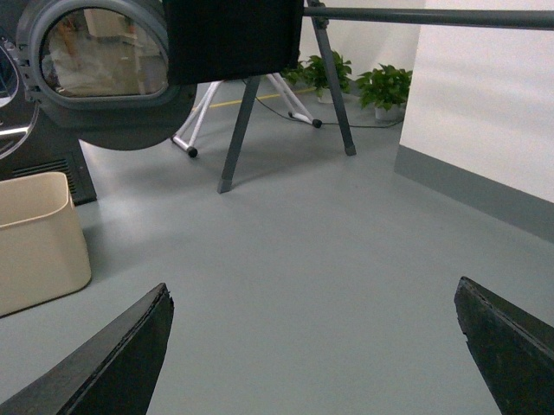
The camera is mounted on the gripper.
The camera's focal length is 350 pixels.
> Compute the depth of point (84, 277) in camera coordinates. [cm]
86.8
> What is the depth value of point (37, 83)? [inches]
36.6
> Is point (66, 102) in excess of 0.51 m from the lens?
yes
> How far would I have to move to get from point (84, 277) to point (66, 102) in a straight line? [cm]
49.9
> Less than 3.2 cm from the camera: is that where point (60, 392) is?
no
